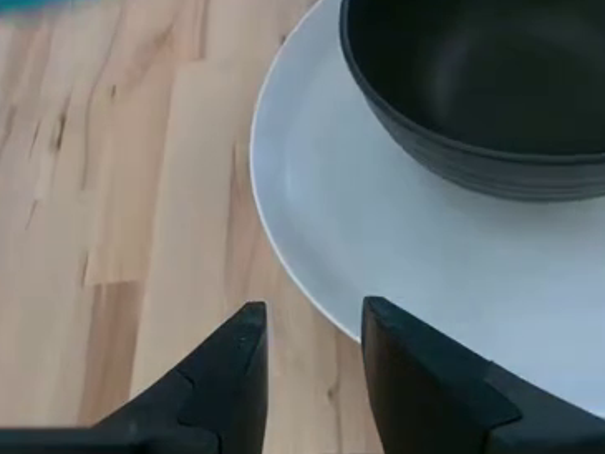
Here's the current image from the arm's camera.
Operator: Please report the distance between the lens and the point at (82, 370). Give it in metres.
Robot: About 0.257 metres from the camera.
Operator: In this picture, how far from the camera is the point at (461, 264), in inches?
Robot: Maybe 9.2 inches.
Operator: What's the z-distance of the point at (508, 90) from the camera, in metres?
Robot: Roughly 0.254 metres.
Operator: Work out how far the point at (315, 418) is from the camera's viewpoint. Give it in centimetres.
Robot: I'd say 22.2 centimetres.
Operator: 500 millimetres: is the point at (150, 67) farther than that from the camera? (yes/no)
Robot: No
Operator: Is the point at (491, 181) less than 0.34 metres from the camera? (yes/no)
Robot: Yes
